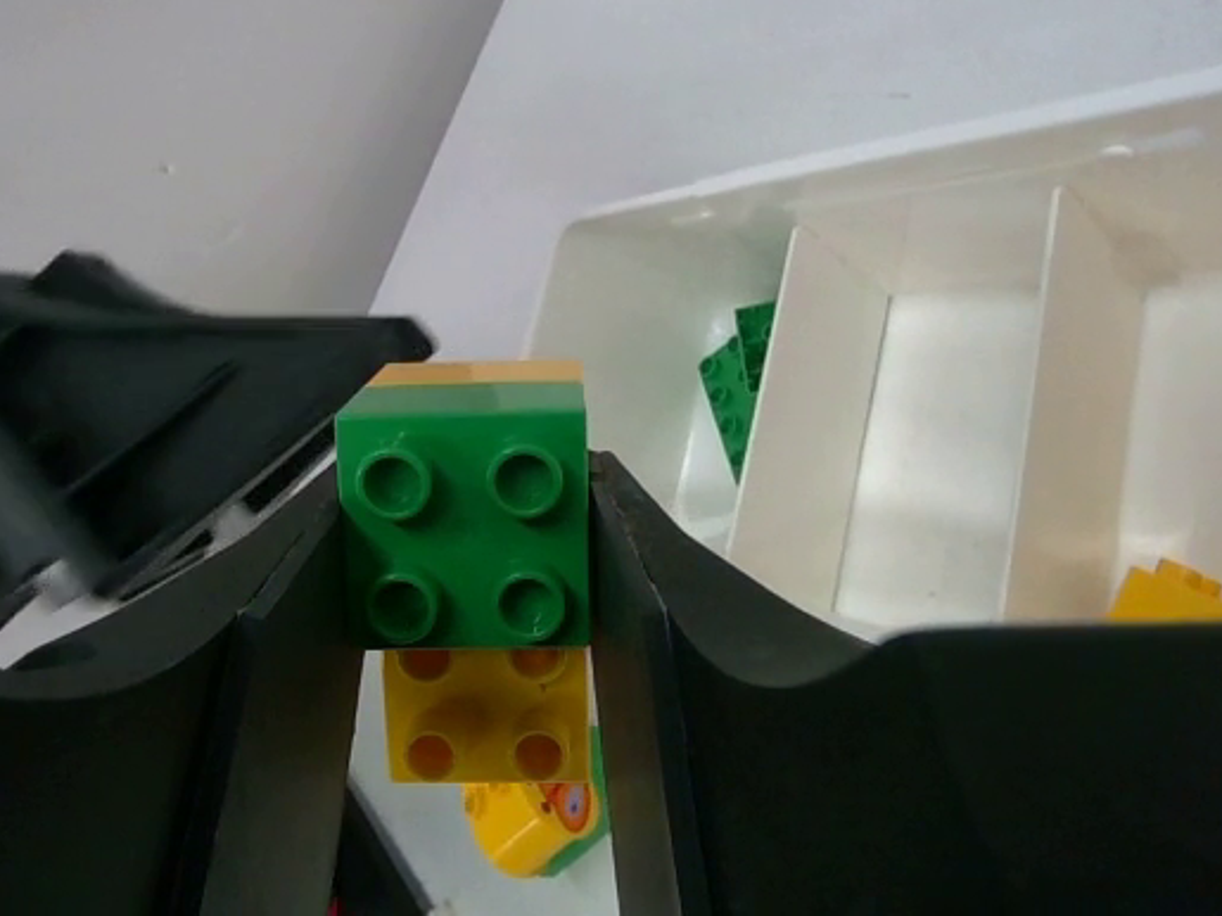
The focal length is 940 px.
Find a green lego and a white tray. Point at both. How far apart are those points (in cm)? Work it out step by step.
Green lego: at (463, 478), depth: about 11.9 cm
White tray: at (969, 442), depth: about 30.9 cm
Difference in the image plane: about 15.8 cm
Depth difference = 30.9 - 11.9 = 19.0 cm
Distance = sqrt(difference in the image plane^2 + depth difference^2) = sqrt(15.8^2 + 19.0^2) = 24.7 cm
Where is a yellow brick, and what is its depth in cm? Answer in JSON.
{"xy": [473, 715], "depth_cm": 13.4}
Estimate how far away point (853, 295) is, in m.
0.332
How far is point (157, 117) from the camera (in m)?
0.678
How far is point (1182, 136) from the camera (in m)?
0.214
